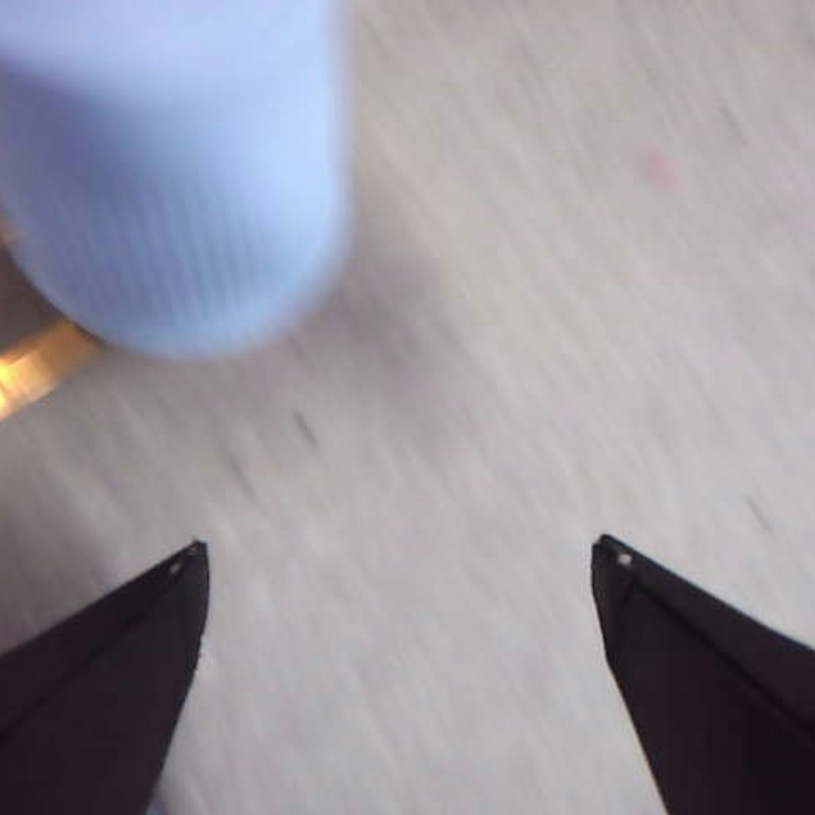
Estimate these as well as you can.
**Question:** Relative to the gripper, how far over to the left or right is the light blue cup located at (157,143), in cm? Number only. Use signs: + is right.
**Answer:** -3.7

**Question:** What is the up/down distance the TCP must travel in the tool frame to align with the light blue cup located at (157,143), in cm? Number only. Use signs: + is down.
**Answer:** -6.8

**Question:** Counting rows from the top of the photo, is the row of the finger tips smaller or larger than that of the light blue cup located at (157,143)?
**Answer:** larger

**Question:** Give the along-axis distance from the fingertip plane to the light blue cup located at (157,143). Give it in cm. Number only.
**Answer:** 0.9

